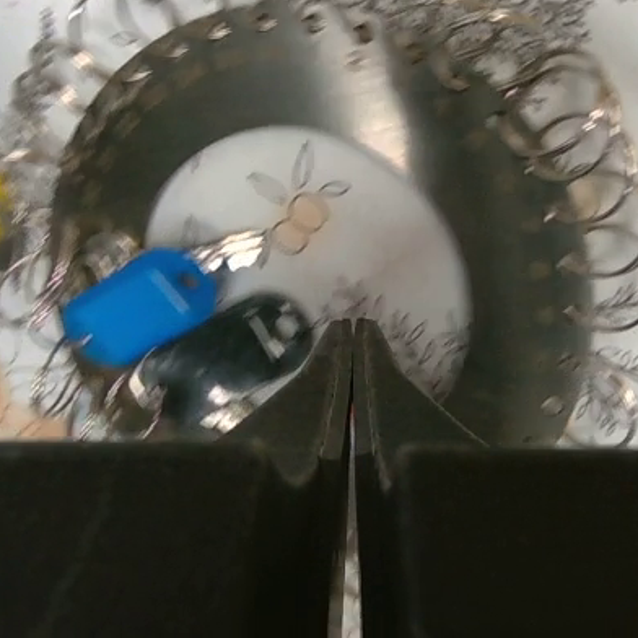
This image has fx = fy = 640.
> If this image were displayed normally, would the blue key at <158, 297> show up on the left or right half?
left
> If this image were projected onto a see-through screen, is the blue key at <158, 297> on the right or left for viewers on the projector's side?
left
